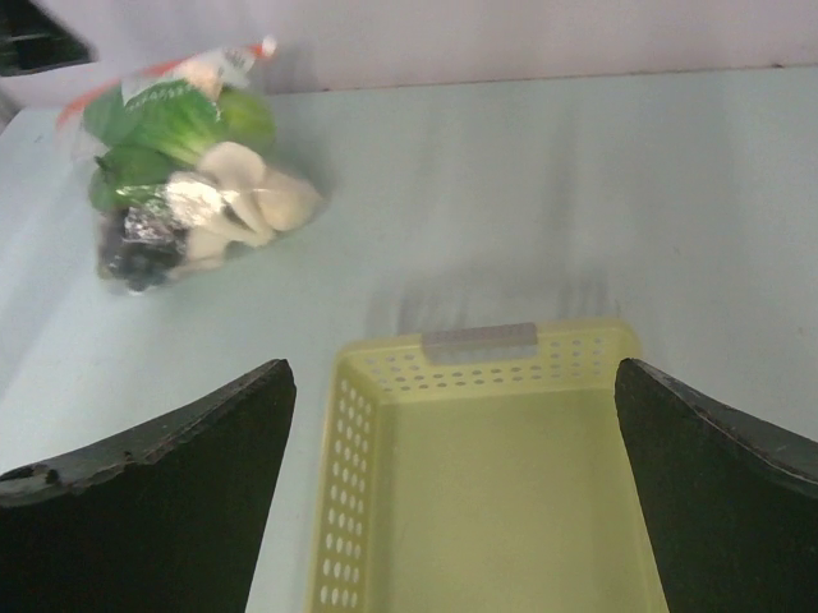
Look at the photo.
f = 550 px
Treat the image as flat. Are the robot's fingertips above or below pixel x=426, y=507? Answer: above
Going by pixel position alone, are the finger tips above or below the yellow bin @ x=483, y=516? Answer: above
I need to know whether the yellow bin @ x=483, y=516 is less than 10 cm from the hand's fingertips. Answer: no
